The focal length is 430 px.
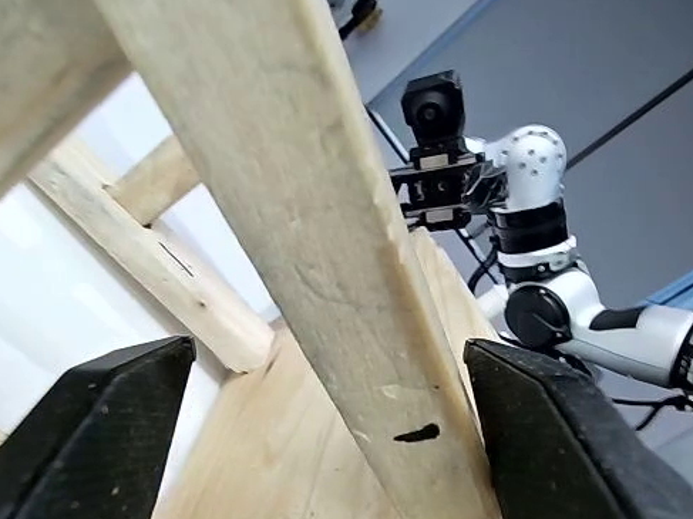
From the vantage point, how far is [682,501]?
0.161ft

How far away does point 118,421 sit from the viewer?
0.065 m

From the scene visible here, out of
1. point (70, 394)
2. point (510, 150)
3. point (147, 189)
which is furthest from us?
point (510, 150)

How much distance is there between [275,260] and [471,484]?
0.057m

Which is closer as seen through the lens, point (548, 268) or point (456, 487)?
point (456, 487)

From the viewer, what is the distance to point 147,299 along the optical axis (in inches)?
9.86

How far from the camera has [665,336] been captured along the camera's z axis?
1.173ft

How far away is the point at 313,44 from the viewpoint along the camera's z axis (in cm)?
5.8

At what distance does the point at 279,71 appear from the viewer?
2.31 inches

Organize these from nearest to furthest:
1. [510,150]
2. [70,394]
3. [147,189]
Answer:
[70,394], [147,189], [510,150]

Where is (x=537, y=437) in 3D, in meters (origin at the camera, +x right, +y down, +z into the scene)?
(0.030, 0.028, 0.066)

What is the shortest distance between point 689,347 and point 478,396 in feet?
1.171

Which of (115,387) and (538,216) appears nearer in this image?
(115,387)

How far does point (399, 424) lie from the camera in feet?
0.247

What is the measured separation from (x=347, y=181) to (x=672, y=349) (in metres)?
0.402

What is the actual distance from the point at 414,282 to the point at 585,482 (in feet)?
0.115

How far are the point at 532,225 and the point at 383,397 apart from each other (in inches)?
14.94

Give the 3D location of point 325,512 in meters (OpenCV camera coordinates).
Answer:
(-0.006, 0.071, 0.113)

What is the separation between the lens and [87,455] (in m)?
0.057

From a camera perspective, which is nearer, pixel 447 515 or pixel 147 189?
pixel 447 515

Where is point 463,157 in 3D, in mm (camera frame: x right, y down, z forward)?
(95, -82, 366)

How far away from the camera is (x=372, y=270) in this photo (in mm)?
66
